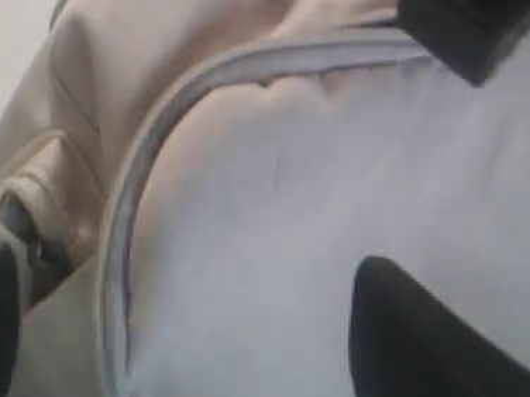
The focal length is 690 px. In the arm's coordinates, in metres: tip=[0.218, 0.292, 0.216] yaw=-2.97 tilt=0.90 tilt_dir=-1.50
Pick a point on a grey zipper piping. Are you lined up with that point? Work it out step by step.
Grey zipper piping: at (119, 217)
Going straight down, the gripper lands at: (155, 356)
Error right in the image ≈ -0.011 m
Error up in the image ≈ 0.026 m
Image right, in the arm's axes = (cos(yaw), sin(yaw)) = (cos(-2.97), sin(-2.97)) = (-0.985, -0.171)
Image up, in the arm's axes = (-sin(yaw), cos(yaw)) = (0.171, -0.985)
Move = error right × image right + error up × image up = -0.011 × (-0.985, -0.171) + 0.026 × (0.171, -0.985) = (0.015, -0.024) m
New position = tip + move = (0.218, 0.292) + (0.015, -0.024) = (0.233, 0.268) m
Length of the move = √(0.015² + (-0.024)²) = 0.028 m
Lined up (within 0.02 m)? 0.028 ≥ 0.02, so no
